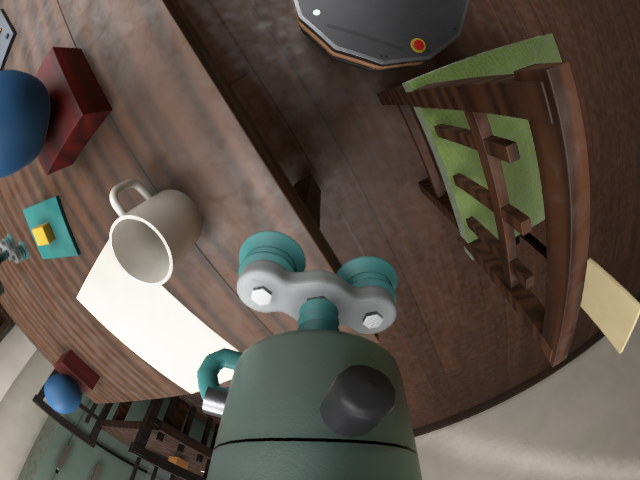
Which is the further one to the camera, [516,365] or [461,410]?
[461,410]

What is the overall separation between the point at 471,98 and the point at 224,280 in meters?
0.43

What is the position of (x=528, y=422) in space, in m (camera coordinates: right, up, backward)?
(1.921, -1.681, -1.587)

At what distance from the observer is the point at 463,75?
1.469 ft

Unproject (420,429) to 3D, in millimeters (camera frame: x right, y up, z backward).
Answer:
(1012, -1908, -2159)

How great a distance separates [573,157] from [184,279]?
0.51 m

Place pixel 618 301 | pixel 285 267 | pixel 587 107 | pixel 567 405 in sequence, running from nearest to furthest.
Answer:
pixel 285 267
pixel 618 301
pixel 587 107
pixel 567 405

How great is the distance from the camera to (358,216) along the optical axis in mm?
1154

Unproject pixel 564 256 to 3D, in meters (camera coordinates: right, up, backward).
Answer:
(0.279, -0.019, -0.223)

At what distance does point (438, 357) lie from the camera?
161.2 centimetres

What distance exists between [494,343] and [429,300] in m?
0.80

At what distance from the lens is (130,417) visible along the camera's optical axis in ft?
5.08

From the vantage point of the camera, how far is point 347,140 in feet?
3.30

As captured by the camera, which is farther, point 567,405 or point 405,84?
point 567,405

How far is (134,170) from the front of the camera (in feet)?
1.00

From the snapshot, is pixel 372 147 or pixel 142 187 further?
pixel 372 147

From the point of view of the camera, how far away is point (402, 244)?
47.79 inches

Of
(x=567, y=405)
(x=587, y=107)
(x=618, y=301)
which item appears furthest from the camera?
(x=567, y=405)

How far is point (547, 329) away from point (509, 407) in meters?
2.57

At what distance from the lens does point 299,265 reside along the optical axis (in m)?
0.13

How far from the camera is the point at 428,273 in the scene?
1288 mm

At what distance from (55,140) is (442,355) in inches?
79.89

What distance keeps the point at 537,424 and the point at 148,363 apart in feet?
9.64
